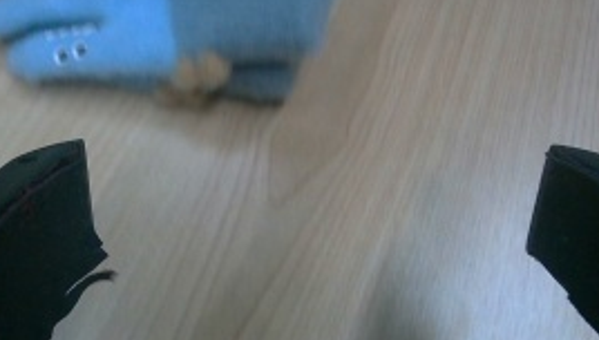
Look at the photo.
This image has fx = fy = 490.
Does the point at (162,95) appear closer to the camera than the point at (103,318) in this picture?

no

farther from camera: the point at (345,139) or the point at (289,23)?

Looks like the point at (345,139).

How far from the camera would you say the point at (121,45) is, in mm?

Somewhere near 150 mm.

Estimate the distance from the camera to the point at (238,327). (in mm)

Looks like 130 mm.

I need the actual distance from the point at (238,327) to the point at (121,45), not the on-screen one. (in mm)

Around 93 mm.

